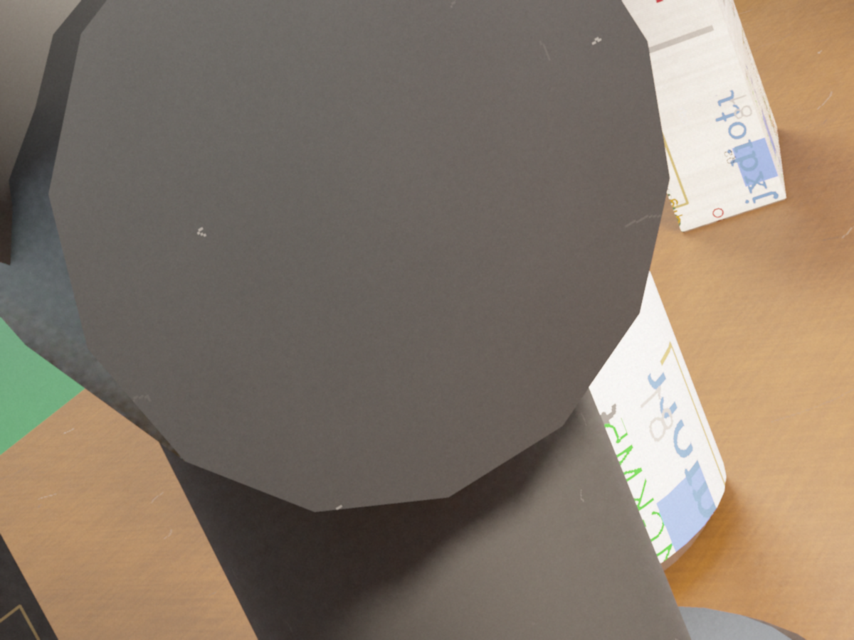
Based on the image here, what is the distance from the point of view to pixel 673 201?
603 mm

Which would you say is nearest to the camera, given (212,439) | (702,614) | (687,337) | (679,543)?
(212,439)

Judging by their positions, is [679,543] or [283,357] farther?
[679,543]

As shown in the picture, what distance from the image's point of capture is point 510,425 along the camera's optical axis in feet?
0.730

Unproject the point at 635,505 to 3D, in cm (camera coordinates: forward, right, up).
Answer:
(26.8, 3.2, -2.9)

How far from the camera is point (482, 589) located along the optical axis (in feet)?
0.787

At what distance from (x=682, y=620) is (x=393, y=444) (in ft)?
0.266

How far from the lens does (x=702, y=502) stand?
40.3 centimetres

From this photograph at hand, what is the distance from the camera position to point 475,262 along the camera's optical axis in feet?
0.712

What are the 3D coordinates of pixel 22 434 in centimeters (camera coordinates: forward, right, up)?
(308.2, -71.8, -20.4)

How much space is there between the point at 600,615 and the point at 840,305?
271mm

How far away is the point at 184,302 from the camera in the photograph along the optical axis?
0.202 m

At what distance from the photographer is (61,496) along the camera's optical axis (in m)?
0.612

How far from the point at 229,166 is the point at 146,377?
0.026 m

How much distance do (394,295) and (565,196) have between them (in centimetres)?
2.6

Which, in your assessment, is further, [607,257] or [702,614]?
[702,614]

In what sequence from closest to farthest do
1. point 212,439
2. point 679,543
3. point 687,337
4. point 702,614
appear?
point 212,439
point 702,614
point 679,543
point 687,337

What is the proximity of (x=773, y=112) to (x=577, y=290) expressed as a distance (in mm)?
492

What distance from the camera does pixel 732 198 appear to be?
599 mm

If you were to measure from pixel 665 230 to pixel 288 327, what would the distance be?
0.422 metres

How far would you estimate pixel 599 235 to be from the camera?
0.224 metres

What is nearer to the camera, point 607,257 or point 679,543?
point 607,257

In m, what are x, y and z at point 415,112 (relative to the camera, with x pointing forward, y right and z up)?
(0.211, -0.001, 0.025)
